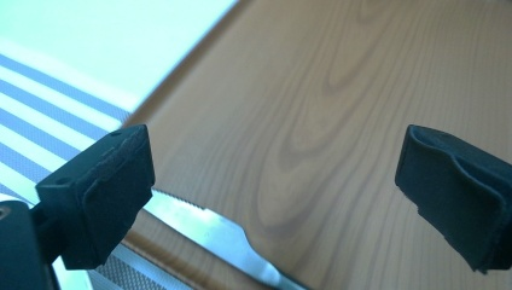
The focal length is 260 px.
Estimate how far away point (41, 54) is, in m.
0.258
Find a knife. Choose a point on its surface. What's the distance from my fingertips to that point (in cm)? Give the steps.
Where the fingertips would meet: pixel (279, 149), depth ≈ 11.2 cm
Knife: pixel (211, 231), depth ≈ 16.2 cm
Ahead = object depth - fingertip depth = 16.2 - 11.2 = 5.0 cm
Right of the fingertips ≈ -3.7 cm
Down from the fingertips ≈ 5.1 cm
Total distance = √(ahead² + right² + down²) = √(5.0² + (-3.7)² + 5.1²) = 8.0 cm
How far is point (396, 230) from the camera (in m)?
0.161
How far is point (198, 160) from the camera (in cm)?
18.8
